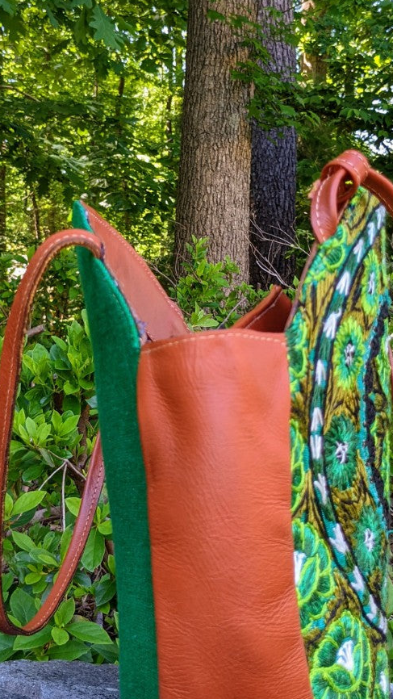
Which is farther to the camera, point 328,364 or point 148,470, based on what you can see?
point 328,364

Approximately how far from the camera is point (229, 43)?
4.61 metres

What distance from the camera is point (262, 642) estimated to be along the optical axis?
105cm

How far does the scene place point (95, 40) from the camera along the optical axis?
3778mm

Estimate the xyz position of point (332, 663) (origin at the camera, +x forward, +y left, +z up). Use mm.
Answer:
(1157, -194, -447)

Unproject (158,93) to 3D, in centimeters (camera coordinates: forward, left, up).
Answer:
(1480, 71, 479)

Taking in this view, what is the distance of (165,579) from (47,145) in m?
6.15

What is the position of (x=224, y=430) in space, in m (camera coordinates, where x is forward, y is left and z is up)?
(1.02, -0.04, -0.10)

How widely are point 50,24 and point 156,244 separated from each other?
4.44 metres

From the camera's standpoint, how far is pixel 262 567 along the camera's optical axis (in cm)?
105

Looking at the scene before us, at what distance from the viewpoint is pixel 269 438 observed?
105 cm

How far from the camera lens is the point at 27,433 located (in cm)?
200

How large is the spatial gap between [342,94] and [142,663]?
6.27 m

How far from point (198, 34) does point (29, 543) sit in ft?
12.0

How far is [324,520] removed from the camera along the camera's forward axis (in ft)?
4.02

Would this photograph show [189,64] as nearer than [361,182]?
No

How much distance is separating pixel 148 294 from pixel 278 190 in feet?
14.9

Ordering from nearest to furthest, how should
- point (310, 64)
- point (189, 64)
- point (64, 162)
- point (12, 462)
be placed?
point (12, 462) < point (189, 64) < point (64, 162) < point (310, 64)

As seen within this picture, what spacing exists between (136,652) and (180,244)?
3.68 metres

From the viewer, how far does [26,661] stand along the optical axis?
1.74m

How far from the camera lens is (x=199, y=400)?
3.32 ft

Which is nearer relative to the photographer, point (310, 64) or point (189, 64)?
point (189, 64)

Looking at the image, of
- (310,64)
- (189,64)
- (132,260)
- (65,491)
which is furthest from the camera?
(310,64)
